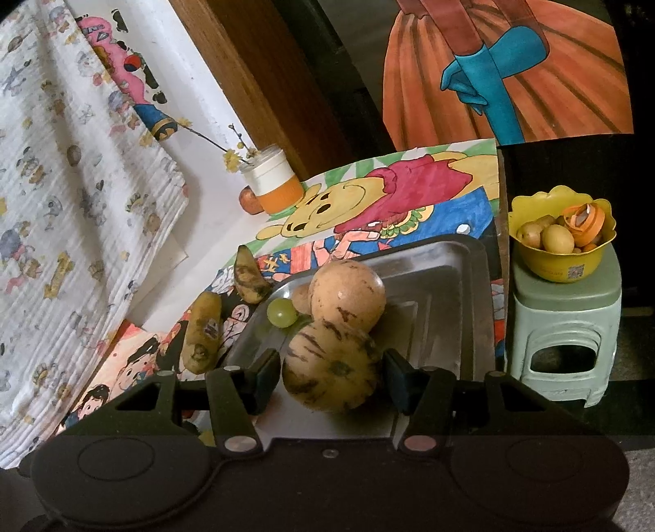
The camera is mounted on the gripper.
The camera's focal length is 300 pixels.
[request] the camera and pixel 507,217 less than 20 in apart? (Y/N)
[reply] Y.
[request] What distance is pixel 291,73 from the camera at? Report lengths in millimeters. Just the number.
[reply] 531
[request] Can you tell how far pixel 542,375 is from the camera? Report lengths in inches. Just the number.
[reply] 20.5
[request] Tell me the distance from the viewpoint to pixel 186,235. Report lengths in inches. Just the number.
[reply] 20.2
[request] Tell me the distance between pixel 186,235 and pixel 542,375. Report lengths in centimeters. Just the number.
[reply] 77.3
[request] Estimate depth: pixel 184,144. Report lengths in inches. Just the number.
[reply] 19.6
